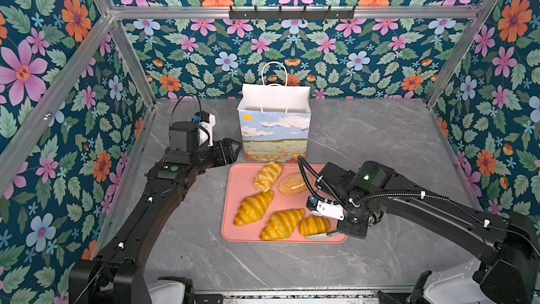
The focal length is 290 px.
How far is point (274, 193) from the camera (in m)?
0.960
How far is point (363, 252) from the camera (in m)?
0.854
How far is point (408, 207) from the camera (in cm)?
49.8
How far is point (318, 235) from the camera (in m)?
0.814
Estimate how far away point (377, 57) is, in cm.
111.3
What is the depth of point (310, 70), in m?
1.155
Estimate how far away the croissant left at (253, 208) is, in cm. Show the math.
Physical size ≈ 13.6 cm
Edge pixels: (233, 218), (273, 198)
Size in pixels = sqrt((273 - 233)^2 + (218 - 198)^2) = 45 px
Distance = focal length * physical size / size in pixels = 290 * 13.6 / 45 = 87.6 cm
